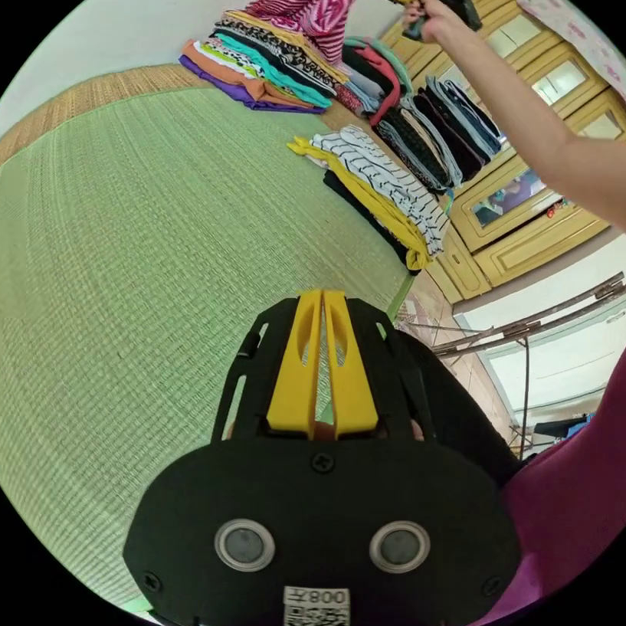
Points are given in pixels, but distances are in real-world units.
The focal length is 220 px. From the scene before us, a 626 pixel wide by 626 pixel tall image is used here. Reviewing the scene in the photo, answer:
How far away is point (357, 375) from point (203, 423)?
0.278 metres

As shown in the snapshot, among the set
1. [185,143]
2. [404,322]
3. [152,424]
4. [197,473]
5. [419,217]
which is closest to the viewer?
[197,473]

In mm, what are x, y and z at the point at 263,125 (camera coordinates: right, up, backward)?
(-171, 606, -528)

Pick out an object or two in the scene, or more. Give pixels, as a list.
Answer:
- bare green mat (122, 247)
- red white striped long sleeve (309, 2)

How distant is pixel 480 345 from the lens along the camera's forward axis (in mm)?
1277

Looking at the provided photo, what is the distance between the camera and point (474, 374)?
209.6cm

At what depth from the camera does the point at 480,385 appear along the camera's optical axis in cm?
211.9

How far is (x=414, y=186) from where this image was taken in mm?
617

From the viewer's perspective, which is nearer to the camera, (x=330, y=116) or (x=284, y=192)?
(x=284, y=192)

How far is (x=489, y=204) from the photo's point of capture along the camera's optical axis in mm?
1307

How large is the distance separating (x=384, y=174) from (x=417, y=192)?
173 millimetres

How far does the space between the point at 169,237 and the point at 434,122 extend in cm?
140.4

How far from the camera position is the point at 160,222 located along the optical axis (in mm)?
309

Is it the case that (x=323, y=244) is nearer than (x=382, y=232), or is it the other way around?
(x=323, y=244)

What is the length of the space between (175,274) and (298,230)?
26.4cm

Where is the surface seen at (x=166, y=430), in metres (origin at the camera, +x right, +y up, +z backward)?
(-0.199, -0.162, -0.231)

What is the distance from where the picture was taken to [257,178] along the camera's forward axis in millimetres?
440

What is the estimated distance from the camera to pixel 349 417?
2.59 inches
